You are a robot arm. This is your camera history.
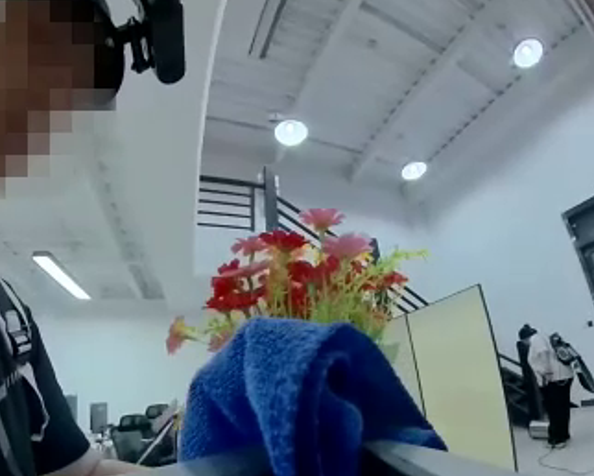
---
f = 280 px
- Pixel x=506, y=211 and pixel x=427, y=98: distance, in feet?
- Around 8.8 feet, point to point.
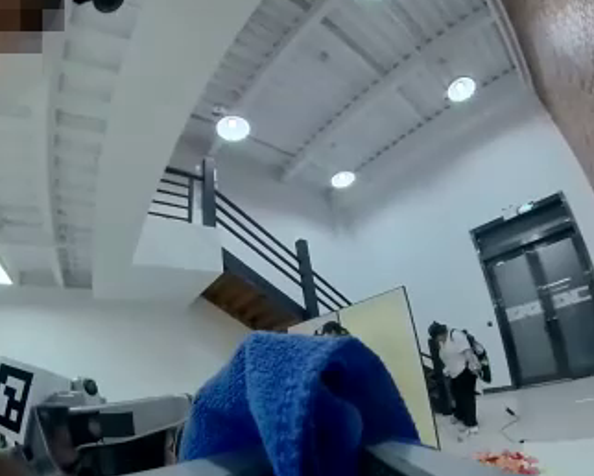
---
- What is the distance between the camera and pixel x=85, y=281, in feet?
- It's 11.6 feet away.
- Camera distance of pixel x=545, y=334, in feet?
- Around 11.7 feet.
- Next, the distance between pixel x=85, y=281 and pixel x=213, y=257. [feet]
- It comes to 6.5 feet.
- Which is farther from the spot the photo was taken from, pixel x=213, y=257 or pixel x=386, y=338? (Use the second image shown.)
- Pixel x=213, y=257 is deeper.
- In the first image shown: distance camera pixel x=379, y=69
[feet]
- Around 15.4 feet.
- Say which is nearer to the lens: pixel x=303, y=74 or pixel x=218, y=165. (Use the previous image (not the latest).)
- I'd say pixel x=303, y=74.
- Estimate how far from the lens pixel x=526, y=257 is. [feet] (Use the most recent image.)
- I'd estimate 13.7 feet.
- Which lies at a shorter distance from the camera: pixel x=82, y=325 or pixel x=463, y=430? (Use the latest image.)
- The closer one is pixel x=463, y=430.
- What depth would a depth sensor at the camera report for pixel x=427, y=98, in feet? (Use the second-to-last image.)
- I'd estimate 16.7 feet.
